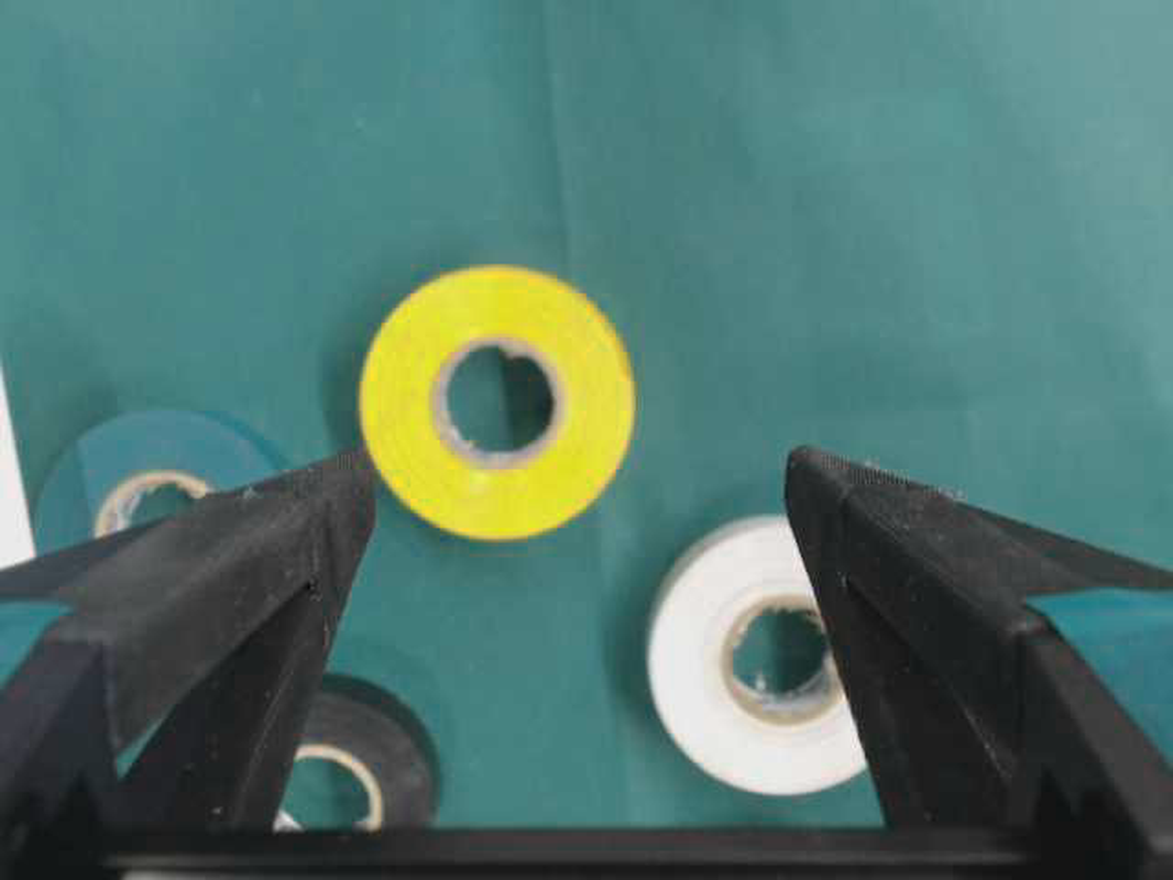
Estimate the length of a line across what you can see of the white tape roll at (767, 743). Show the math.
Physical span ≈ 7.4 cm
Edge pixels: (701, 541), (778, 792)
Apparent span = √((778 - 701)² + (792 - 541)²) = 263 px
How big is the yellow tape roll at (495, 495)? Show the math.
Physical span ≈ 7.5 cm
Edge pixels: (400, 305), (593, 498)
Apparent span = √((593 - 400)² + (498 - 305)²) = 273 px
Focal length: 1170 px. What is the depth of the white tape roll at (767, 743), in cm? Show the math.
Depth = focal length × physical span / apparent span = 1170 × 7.4 / 263 = 32.9 cm
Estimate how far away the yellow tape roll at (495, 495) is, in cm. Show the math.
Depth = focal length × physical span / apparent span = 1170 × 7.5 / 273 = 32.1 cm
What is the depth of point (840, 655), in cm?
14.3
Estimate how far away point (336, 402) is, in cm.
33.8
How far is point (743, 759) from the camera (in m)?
0.329
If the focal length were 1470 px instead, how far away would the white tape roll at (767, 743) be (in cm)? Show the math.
Depth = focal length × physical span / apparent span = 1470 × 7.4 / 263 = 41.4 cm
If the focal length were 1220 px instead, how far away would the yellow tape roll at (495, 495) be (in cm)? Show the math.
Depth = focal length × physical span / apparent span = 1220 × 7.5 / 273 = 33.5 cm
